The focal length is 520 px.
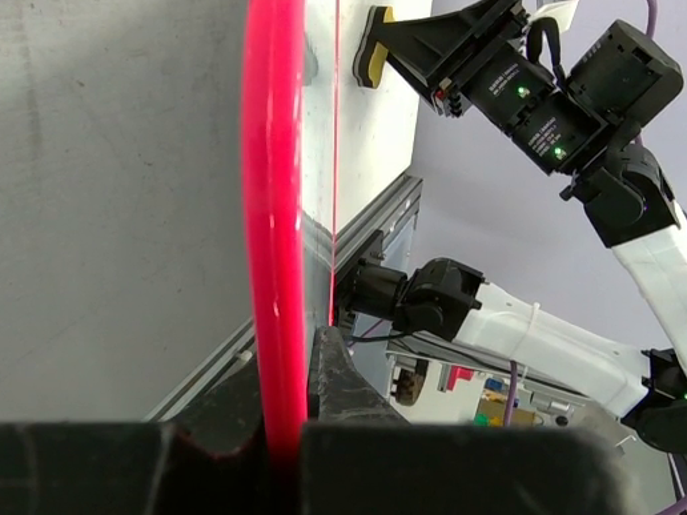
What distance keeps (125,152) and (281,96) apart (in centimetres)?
22.0

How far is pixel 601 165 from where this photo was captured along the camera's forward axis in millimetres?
428

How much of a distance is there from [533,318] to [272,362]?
1.788 ft

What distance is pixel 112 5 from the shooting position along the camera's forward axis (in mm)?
227

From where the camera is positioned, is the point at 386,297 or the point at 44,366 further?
the point at 386,297

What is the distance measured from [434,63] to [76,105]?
13.03 inches

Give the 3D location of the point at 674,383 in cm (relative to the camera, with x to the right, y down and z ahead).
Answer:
(32.7, 12.6, 52.0)

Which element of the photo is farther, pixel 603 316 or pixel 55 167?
pixel 603 316

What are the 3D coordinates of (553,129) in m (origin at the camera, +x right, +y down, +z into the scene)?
(0.176, -0.107, 0.449)

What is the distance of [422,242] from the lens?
36.25 inches

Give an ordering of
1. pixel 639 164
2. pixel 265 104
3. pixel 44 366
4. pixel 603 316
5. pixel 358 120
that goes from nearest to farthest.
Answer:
pixel 265 104 → pixel 44 366 → pixel 639 164 → pixel 358 120 → pixel 603 316

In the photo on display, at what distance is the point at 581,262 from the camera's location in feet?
2.74

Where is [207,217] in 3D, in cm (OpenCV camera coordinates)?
(-8.7, -2.5, 33.1)

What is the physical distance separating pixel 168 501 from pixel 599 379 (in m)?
0.58

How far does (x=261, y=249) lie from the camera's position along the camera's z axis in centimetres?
6.4

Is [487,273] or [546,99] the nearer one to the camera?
[546,99]

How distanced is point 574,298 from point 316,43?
650 mm

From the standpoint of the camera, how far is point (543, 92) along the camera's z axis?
1.462 feet

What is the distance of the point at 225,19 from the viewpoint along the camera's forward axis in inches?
11.81

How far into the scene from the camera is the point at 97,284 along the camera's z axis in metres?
0.26

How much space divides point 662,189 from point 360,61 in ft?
0.92

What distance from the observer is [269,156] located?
0.199 feet

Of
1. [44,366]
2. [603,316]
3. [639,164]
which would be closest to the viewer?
[44,366]
